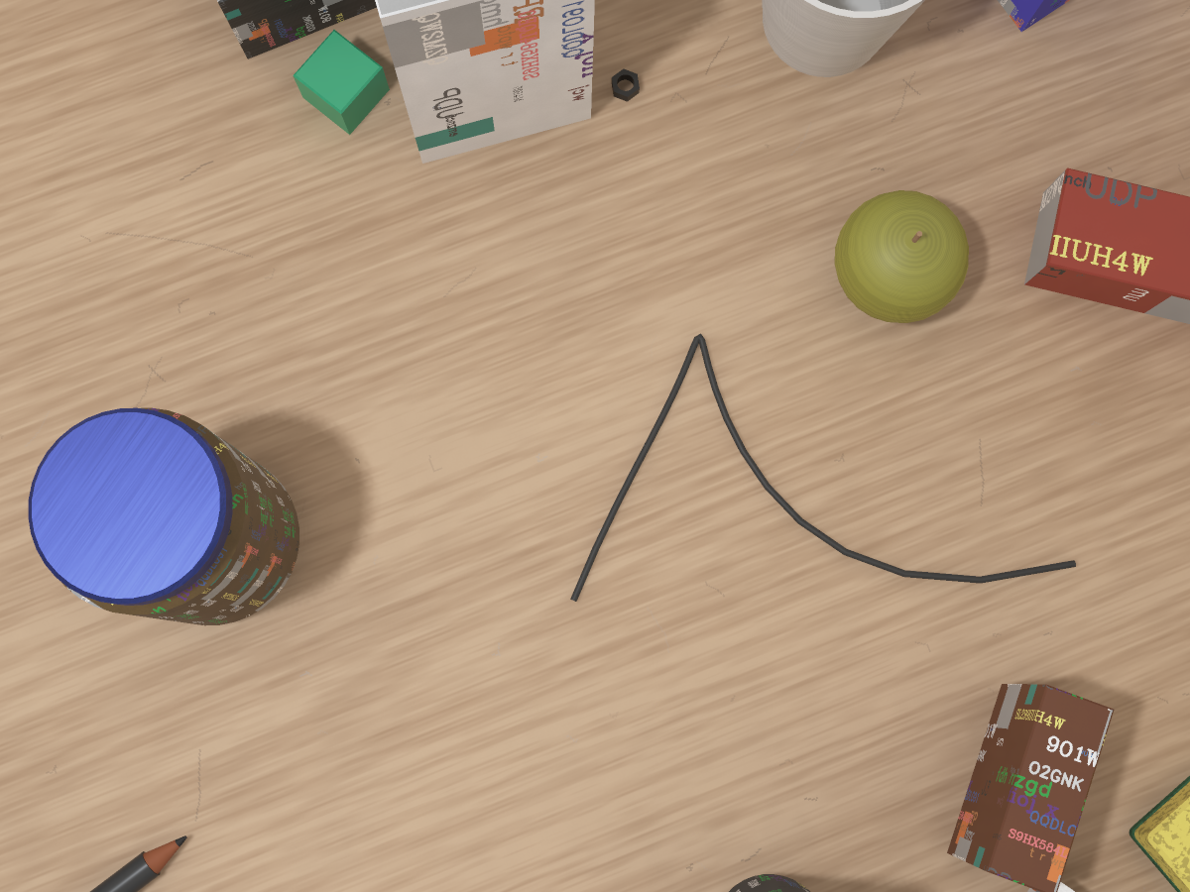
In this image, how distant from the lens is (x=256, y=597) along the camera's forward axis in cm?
68.4

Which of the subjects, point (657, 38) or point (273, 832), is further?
point (657, 38)

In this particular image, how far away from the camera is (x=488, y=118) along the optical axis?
722 mm

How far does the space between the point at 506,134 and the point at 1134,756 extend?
1.377 feet

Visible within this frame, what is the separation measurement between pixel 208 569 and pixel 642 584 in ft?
0.714

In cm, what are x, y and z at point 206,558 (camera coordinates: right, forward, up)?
(-14.6, 58.0, -4.2)

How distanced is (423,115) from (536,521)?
0.641 feet

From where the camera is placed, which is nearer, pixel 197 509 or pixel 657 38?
pixel 197 509

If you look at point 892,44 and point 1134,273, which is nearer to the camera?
point 1134,273

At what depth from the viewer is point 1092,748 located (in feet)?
2.129

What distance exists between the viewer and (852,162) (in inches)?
29.91

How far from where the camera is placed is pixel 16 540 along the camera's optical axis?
726 mm

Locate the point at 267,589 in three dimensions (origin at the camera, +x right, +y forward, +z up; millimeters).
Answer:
(-147, 691, -64)

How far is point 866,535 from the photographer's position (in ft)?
2.402

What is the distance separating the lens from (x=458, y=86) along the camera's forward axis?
26.59 inches

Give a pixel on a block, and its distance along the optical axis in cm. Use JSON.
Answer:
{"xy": [341, 81], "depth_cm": 73.1}

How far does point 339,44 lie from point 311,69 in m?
0.018

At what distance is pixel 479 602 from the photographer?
2.378ft
